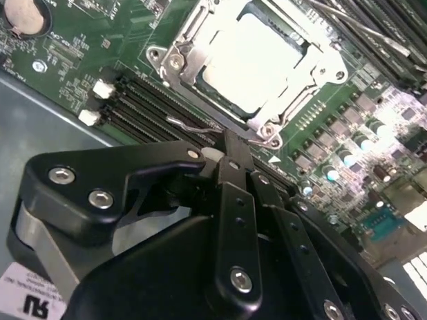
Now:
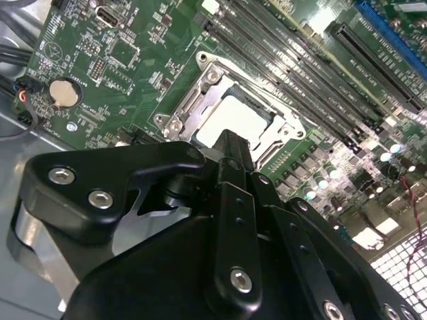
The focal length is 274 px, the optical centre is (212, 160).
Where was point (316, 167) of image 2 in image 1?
[357, 123]
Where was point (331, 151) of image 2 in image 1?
[380, 100]
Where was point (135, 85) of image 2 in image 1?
[120, 4]
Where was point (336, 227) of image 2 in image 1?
[379, 204]
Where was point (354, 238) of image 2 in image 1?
[405, 217]
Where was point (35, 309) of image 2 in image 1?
out of view
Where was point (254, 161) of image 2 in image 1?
[279, 115]
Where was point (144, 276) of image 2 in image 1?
on the gripper
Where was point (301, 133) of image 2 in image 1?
[342, 74]
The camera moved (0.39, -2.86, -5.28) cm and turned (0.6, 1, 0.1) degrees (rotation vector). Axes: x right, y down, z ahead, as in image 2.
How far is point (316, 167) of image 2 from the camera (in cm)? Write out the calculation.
In image 1: (357, 123)
Lens distortion: small
Corrected for the turn = (357, 123) rotated by (-0.6, -1, -0.1) degrees = (351, 126)
Shift in y = 126 − 167 = -41 px
Pixels from centre = 126 − 160 = -34 px
Depth = (focal length × move down − pixels from centre × move ahead) ÷ shift = (274 × (-2.86) − (-34) × (-5.28)) ÷ (-41) = (-783.64 − 179.52) ÷ (-41) = -963.16 ÷ (-41) = 23.5 cm
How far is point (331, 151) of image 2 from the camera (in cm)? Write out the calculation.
In image 1: (380, 100)
Lens distortion: small
Corrected for the turn = (380, 100) rotated by (-0.6, -1, -0.1) degrees = (373, 103)
Shift in y = 103 − 151 = -48 px
Pixels from centre = 103 − 160 = -57 px
Depth = (focal length × move down − pixels from centre × move ahead) ÷ shift = (274 × (-2.86) − (-57) × (-5.28)) ÷ (-48) = (-783.64 − 300.96) ÷ (-48) = -1084.6 ÷ (-48) = 22.6 cm
